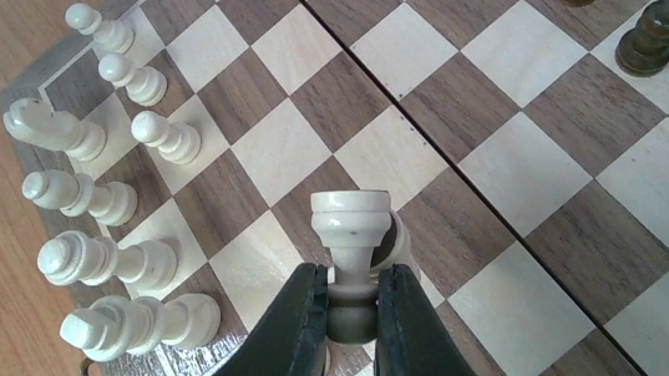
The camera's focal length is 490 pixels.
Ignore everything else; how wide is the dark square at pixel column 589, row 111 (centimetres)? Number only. 2.9
